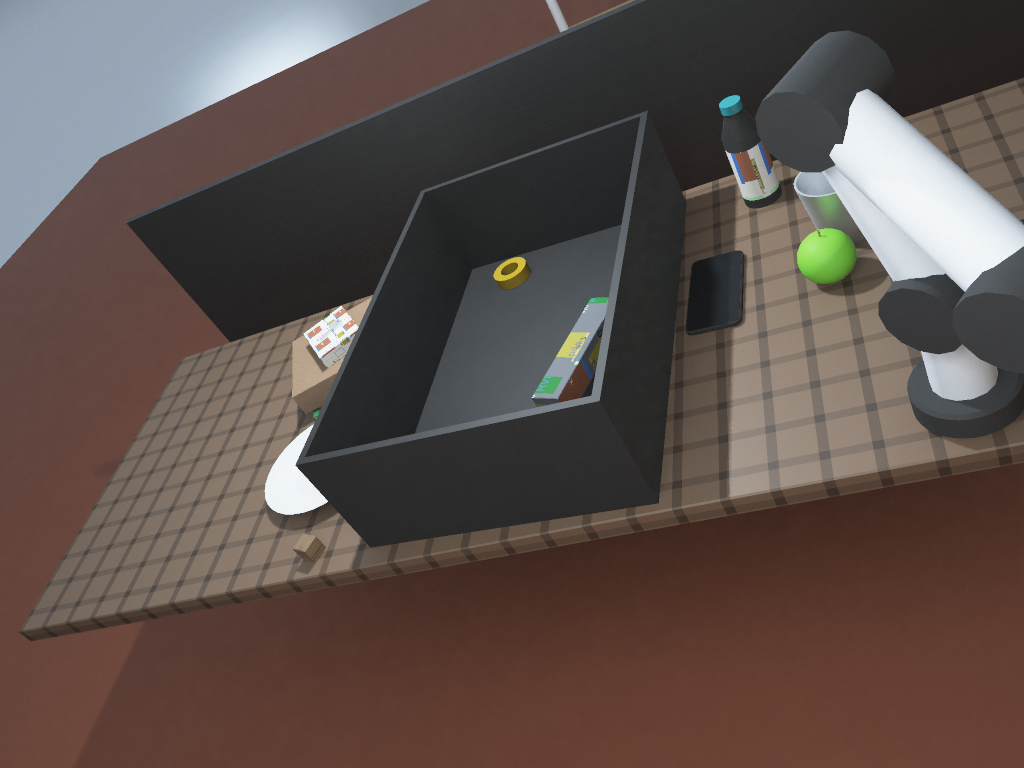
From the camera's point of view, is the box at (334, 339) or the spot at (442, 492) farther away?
The box at (334, 339)
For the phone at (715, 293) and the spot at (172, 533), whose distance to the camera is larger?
The spot at (172, 533)
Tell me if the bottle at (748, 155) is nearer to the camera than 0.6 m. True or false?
False
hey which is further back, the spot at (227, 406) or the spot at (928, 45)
The spot at (227, 406)
